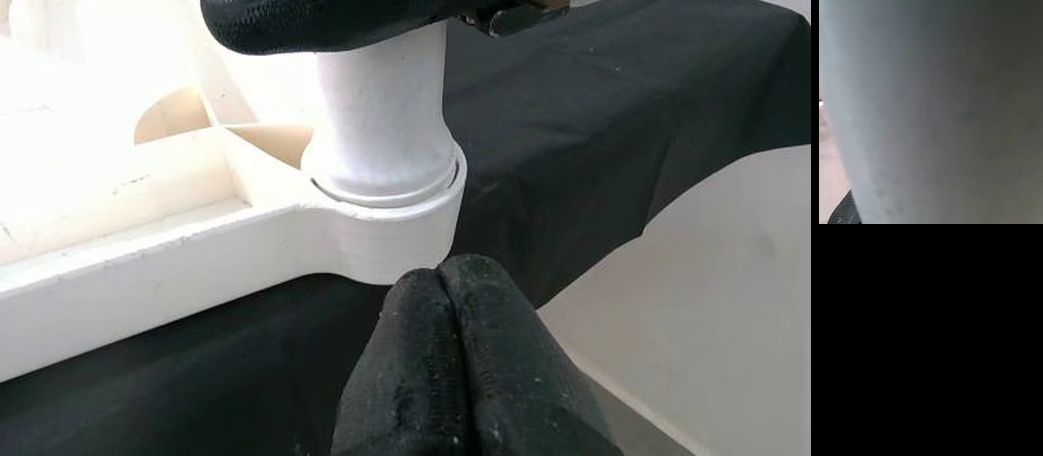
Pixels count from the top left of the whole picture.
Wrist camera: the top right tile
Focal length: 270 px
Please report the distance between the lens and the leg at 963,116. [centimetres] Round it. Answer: It's roughly 5 cm from the lens.
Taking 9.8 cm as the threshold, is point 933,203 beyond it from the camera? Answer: no
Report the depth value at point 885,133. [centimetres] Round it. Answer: 5 cm from the camera.
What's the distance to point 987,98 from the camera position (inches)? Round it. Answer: Point 987,98 sits about 2 in away.
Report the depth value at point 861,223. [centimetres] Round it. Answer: Its depth is about 6 cm.
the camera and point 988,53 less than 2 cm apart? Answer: no
